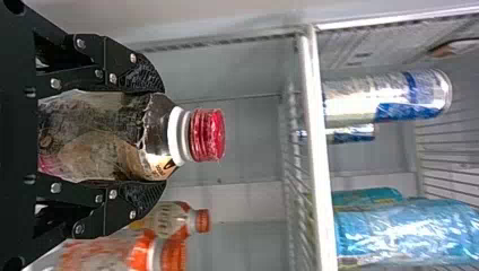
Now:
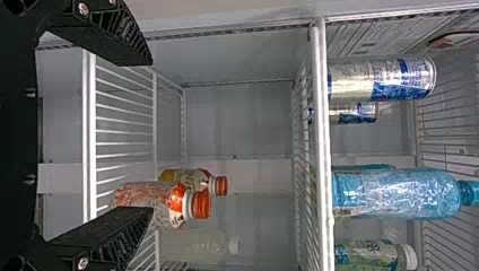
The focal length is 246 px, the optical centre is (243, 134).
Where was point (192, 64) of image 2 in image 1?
[164, 82]
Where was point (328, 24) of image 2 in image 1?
[318, 33]
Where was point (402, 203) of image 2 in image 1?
[420, 249]
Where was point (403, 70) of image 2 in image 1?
[412, 86]
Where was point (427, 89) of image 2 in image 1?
[441, 108]
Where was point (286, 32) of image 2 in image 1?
[269, 43]
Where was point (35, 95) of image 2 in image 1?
on the gripper
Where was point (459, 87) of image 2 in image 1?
[461, 98]
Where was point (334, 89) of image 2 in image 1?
[330, 111]
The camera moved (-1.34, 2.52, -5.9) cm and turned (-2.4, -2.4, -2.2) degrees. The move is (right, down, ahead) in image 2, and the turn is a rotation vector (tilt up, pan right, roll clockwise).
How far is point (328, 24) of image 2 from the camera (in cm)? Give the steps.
Match in image 1: (318, 33)
Lens distortion: small
With the camera's turn undone = (318, 33) rotated by (2.4, 2.4, 2.2) degrees = (335, 22)
Disparity in x = 335 − 328 = 7 px, too small to triangulate
Depth ≈ 30.5 cm
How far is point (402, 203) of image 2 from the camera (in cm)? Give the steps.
Match in image 1: (420, 249)
Lens distortion: small
With the camera's turn undone = (420, 249) rotated by (2.4, 2.4, 2.2) degrees = (428, 247)
Disparity in y = 247 − 203 = 44 px
Pixels from centre = 247 − 134 = 113 px
Depth = (focal length × move down − pixels from centre × move ahead) ÷ disparity = (246 × 2.52 − 113 × (-5.9)) ÷ 44 = (619.92 − (-666.7)) ÷ 44 = 1286.62 ÷ 44 = 29.2 cm
